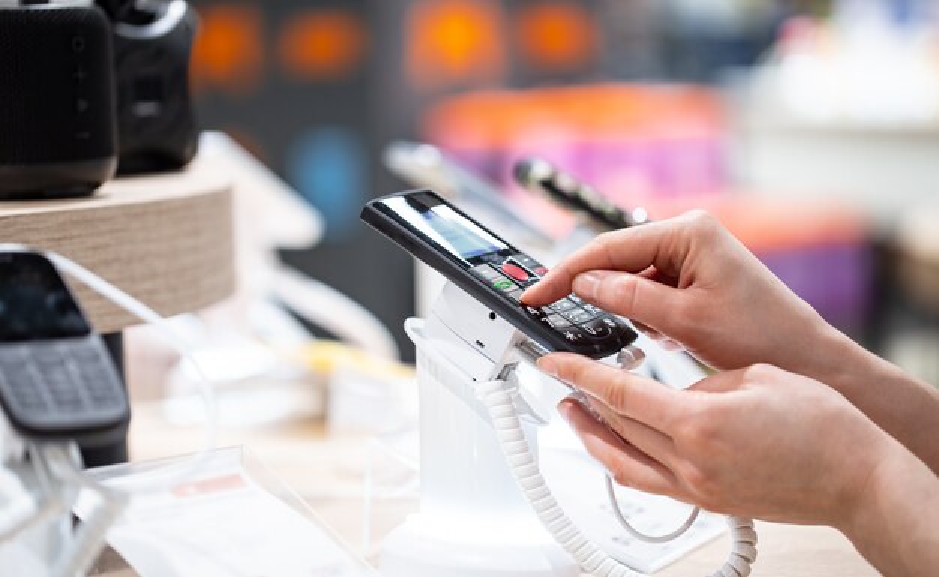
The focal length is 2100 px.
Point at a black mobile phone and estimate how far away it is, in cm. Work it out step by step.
Location: (494, 272)
Edge pixels: (377, 200), (617, 349)
Span in the image = sqrt((617 - 377)^2 + (349 - 200)^2) = 282 px
Physical span ≈ 11.3 cm
Depth = focal length * physical span / span in the image = 2100 * 11.3 / 282 = 84.1 cm
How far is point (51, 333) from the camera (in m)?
0.747
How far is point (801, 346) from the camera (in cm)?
86.8
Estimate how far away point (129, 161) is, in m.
1.063
